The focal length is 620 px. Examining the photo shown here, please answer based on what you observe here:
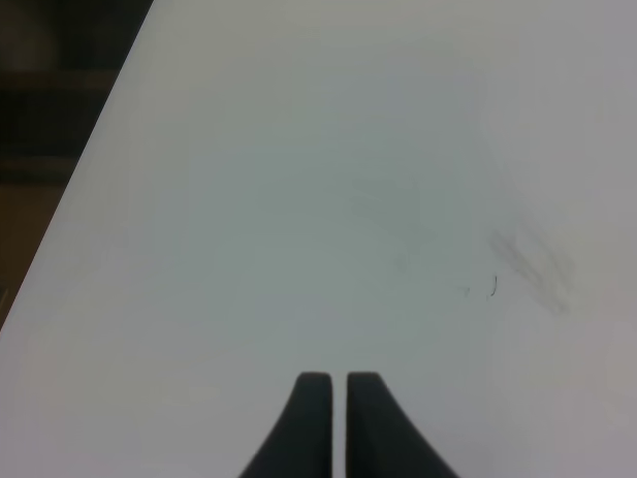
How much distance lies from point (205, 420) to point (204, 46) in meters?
0.299

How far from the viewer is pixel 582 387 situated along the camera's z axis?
0.329 meters

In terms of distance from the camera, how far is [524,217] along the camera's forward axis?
384mm

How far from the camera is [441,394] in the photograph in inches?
13.20

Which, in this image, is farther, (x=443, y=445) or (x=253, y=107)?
(x=253, y=107)

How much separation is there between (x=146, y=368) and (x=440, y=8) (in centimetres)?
34.4

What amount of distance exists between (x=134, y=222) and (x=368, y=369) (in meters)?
0.188

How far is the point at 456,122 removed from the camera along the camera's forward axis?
0.430 meters

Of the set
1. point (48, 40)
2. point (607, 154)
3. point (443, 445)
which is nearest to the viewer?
point (443, 445)

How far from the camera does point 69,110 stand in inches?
57.68

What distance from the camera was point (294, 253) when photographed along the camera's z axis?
0.393 metres

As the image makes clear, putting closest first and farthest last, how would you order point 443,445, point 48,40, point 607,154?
1. point 443,445
2. point 607,154
3. point 48,40

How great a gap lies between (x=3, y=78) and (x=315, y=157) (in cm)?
131.7

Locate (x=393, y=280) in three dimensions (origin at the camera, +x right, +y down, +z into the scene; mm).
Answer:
(45, 25, 374)

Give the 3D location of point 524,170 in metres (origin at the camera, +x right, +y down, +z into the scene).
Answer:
(0.132, -0.044, 0.402)

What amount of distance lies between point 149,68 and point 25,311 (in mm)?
211

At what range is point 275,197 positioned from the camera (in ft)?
1.368

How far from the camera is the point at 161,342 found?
375mm

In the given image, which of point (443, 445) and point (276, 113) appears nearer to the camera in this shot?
point (443, 445)

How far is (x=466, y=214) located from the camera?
0.391 m

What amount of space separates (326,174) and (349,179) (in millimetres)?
16

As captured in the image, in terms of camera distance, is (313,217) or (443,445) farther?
(313,217)

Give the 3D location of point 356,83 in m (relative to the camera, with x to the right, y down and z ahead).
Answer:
(0.028, -0.114, 0.461)
